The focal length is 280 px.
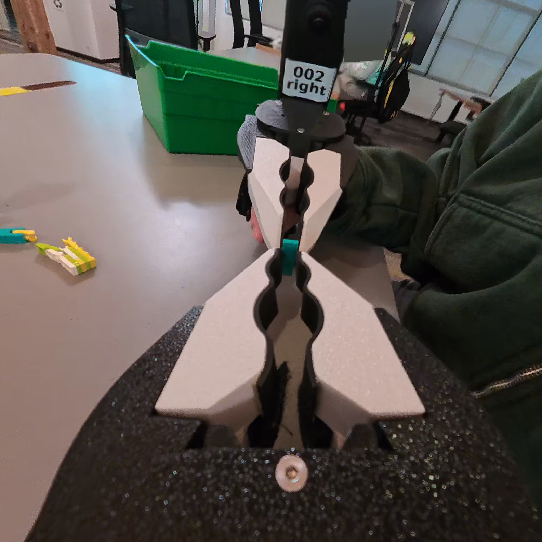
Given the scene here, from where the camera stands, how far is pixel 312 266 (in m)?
0.12

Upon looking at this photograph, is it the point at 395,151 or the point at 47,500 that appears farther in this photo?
the point at 395,151

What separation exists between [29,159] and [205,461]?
407 millimetres

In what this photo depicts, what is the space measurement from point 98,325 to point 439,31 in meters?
6.82

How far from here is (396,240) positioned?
0.32 m

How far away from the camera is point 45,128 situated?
398mm

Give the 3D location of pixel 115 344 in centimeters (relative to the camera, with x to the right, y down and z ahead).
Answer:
(-9.8, 4.8, 18.1)

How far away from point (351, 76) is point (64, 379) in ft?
10.91

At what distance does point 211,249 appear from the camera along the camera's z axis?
0.27m

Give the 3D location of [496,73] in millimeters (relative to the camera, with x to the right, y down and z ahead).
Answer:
(3958, -3442, 4712)

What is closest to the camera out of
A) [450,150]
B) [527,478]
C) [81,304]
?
[527,478]

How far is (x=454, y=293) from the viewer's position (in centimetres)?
22.7

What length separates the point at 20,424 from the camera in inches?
5.54

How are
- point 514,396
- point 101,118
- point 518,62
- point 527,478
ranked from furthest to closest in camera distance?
1. point 518,62
2. point 101,118
3. point 514,396
4. point 527,478

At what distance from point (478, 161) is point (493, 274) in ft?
0.47

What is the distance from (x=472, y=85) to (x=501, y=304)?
6797 mm

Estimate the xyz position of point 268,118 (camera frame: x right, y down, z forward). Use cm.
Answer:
(-0.1, -11.5, 21.6)

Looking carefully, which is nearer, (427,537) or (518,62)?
(427,537)

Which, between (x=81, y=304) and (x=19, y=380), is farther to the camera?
(x=81, y=304)

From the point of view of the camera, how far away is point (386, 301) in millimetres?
260

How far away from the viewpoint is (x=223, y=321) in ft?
0.29

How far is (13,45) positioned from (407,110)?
5.57m

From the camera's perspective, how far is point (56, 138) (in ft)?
1.25
